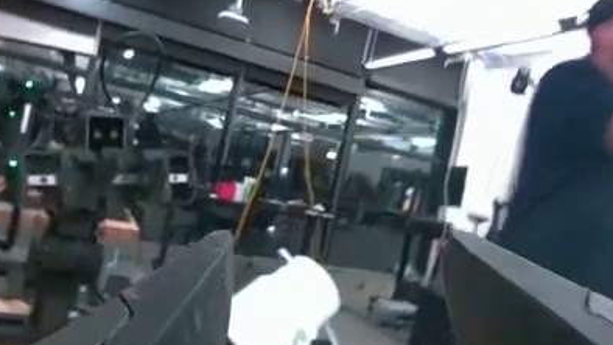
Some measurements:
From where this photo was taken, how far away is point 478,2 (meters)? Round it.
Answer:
Maybe 4.5 metres.
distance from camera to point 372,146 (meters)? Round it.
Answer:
Point 372,146 sits about 5.2 metres away.
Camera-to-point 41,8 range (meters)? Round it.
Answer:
It's 4.3 metres away.
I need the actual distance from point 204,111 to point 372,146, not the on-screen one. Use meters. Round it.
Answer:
About 1.7 metres apart.
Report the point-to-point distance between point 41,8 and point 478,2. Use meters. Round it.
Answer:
Straight line: 3.8 metres.
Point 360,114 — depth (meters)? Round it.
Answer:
5.2 metres, roughly.
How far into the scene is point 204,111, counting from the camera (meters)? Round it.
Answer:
Point 204,111 sits about 4.8 metres away.
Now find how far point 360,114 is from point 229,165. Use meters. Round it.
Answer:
Roughly 1.4 metres in a straight line.
